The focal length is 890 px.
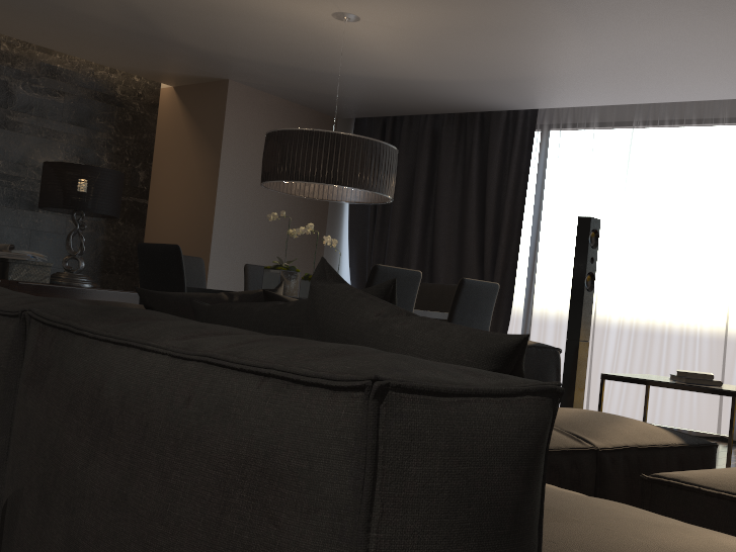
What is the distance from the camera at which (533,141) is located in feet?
24.6

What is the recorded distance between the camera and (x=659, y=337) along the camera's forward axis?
6.84 m

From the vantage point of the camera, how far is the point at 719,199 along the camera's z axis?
660cm

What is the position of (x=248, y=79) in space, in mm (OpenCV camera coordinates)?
(-952, -1599, 7455)

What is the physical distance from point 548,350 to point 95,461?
2686 mm

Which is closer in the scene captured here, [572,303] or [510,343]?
[510,343]

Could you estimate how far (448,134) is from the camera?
26.3 ft

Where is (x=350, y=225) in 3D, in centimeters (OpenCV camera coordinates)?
(-15, -48, 870)

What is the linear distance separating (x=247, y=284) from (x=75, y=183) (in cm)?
180

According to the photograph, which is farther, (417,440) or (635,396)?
(635,396)

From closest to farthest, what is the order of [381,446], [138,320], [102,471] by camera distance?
[381,446], [102,471], [138,320]

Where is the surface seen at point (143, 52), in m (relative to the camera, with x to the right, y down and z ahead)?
(-1.67, -1.69, 7.02)

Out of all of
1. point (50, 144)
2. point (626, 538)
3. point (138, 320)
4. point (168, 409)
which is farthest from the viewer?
point (50, 144)

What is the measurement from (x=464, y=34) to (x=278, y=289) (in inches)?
127

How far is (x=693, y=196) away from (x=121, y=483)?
6.38 meters

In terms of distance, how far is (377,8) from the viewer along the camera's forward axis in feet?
17.4

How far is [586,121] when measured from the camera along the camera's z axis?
7.35 metres

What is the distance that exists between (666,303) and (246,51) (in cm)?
372

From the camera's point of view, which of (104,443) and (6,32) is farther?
(6,32)

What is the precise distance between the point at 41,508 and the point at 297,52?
5.45 m

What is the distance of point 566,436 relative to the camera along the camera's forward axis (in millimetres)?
2707

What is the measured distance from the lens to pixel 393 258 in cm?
820

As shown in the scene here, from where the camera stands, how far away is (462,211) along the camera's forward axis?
26.0 feet
